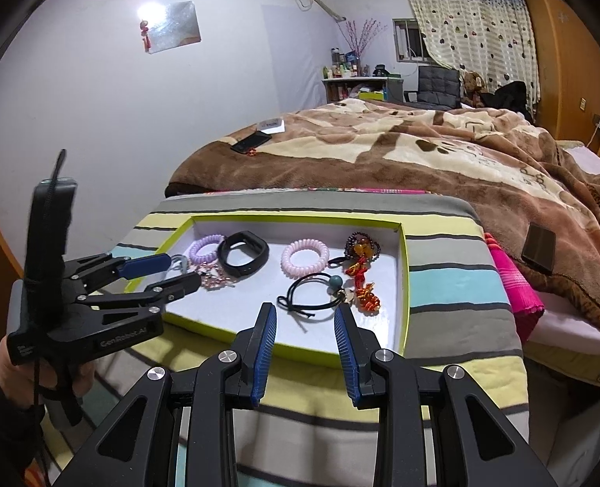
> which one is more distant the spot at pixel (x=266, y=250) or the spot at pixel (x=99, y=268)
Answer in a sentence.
Checking the spot at pixel (x=266, y=250) against the spot at pixel (x=99, y=268), the farther from the camera turns out to be the spot at pixel (x=266, y=250).
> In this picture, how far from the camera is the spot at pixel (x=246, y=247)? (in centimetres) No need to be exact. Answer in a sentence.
Looking through the camera, the spot at pixel (x=246, y=247) is about 29 cm away.
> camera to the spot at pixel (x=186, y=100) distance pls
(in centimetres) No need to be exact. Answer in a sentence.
From the lens, the spot at pixel (x=186, y=100) is about 126 cm away.
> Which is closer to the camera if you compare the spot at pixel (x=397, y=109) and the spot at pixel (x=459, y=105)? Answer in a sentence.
Depth-wise, of the spot at pixel (x=397, y=109) and the spot at pixel (x=459, y=105), the nearer is the spot at pixel (x=397, y=109).
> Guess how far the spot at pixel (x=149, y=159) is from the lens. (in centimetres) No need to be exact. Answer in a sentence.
In this image, the depth of the spot at pixel (x=149, y=159) is roughly 124 cm.
